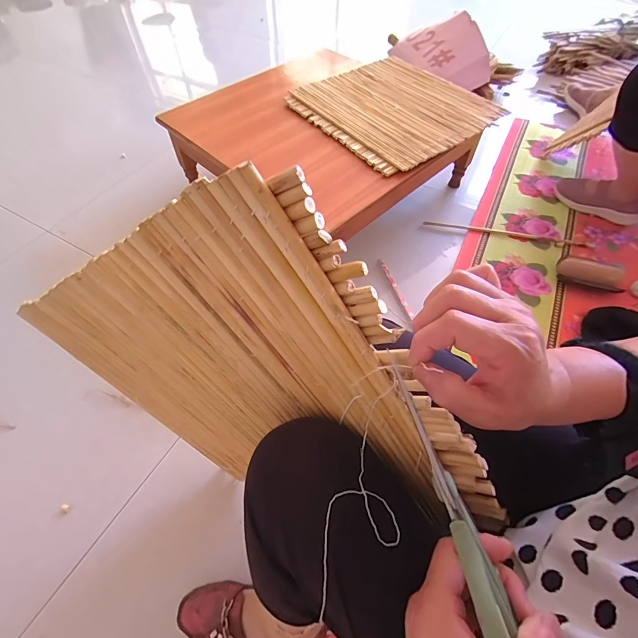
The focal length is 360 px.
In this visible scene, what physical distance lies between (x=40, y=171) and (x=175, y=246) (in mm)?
1528

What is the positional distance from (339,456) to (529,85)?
2001 millimetres

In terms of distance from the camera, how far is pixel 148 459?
75.4 centimetres

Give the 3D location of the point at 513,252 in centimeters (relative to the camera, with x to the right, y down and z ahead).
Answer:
(55.3, -18.8, 101.1)

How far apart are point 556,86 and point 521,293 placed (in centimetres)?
114.4

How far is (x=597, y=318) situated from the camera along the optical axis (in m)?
0.85

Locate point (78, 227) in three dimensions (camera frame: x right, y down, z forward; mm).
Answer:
(-739, -281, 1092)

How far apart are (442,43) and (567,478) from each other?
4.746 ft

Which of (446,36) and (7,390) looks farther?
(446,36)

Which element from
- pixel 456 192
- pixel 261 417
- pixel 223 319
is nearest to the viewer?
pixel 223 319

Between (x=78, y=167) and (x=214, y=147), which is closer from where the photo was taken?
(x=214, y=147)

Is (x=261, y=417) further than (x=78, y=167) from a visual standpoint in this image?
No

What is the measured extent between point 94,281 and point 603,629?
468 mm

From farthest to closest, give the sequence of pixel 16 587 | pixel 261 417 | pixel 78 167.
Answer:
pixel 78 167 > pixel 16 587 > pixel 261 417

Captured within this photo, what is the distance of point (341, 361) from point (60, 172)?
1592mm

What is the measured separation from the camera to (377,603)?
27.3cm

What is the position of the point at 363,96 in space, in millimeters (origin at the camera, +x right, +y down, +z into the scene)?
(129, -638, 1021)

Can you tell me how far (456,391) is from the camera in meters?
0.22

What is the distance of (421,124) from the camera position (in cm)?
95.2

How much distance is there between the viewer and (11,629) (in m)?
0.58

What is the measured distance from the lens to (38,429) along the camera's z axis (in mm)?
777

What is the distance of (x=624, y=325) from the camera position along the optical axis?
82.1 cm

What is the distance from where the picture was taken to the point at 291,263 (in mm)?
219
